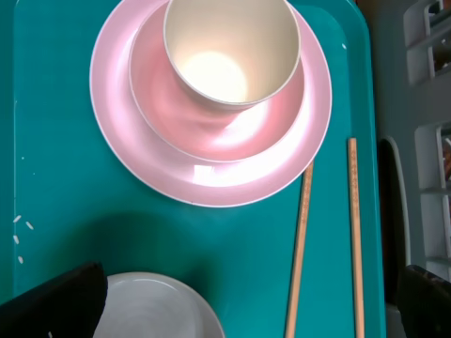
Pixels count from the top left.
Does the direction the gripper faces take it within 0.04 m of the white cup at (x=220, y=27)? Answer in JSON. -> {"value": false}
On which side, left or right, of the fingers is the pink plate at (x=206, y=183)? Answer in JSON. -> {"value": "left"}
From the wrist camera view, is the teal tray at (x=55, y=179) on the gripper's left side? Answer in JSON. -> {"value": true}
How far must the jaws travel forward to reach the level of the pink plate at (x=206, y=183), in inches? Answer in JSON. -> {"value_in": 5.2}
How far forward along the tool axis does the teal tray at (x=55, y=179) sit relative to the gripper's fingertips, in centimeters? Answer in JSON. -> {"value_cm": 12.4}
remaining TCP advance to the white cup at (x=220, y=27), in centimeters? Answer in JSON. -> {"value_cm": 12.2}
